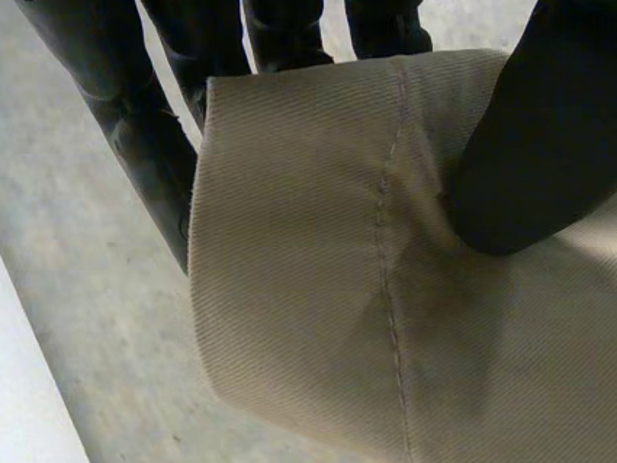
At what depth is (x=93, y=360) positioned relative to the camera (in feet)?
2.599

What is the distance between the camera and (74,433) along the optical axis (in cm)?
75.7

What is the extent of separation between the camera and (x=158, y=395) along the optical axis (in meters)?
0.766

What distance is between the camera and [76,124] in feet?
3.027

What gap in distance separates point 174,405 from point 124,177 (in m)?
0.344

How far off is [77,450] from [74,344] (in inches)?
5.65

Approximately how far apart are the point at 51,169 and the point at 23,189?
0.049 m

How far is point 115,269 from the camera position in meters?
0.832

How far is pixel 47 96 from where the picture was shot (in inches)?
37.32

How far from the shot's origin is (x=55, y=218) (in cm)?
87.1

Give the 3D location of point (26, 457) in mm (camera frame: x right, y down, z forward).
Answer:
(-304, 246, 629)

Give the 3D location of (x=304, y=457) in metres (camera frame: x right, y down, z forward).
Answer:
(-0.006, 0.292, 0.718)

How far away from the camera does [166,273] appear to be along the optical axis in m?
0.821

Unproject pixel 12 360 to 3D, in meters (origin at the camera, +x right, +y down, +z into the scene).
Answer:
(-0.360, 0.159, 0.719)

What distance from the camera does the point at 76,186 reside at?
885 mm
